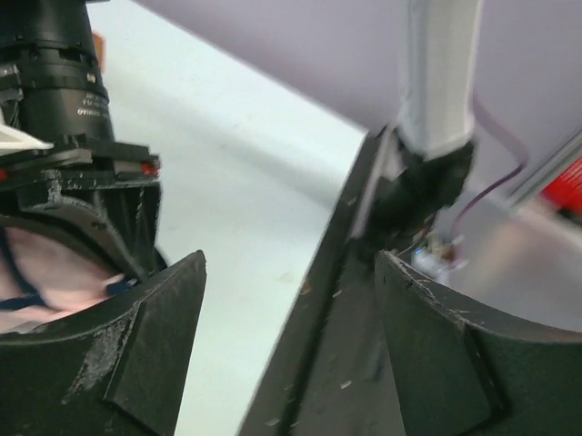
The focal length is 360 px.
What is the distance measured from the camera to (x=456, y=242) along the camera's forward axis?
1.661 feet

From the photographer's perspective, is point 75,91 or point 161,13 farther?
point 161,13

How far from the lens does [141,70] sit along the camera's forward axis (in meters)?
0.515

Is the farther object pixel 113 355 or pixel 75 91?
pixel 75 91

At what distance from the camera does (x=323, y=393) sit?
0.917 feet

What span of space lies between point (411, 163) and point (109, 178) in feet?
0.985

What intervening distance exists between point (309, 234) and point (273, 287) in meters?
0.092

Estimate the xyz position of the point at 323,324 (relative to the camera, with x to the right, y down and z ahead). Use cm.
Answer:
(3.0, 10.1, 32.8)

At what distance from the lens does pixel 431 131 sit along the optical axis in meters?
0.335

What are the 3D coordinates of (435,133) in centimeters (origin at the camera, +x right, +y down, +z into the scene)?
(13.7, -7.7, 33.6)

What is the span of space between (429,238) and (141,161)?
387 mm

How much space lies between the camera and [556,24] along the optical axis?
21.73 inches

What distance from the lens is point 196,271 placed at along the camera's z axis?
136 mm

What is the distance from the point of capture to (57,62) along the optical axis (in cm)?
20.4

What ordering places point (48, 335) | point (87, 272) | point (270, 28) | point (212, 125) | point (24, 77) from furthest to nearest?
point (270, 28)
point (212, 125)
point (87, 272)
point (24, 77)
point (48, 335)

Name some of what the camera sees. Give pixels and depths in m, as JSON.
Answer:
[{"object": "underwear", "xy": [55, 277], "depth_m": 0.250}]

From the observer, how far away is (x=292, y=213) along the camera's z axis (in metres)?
0.422

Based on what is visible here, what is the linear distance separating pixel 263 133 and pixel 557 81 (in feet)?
1.671
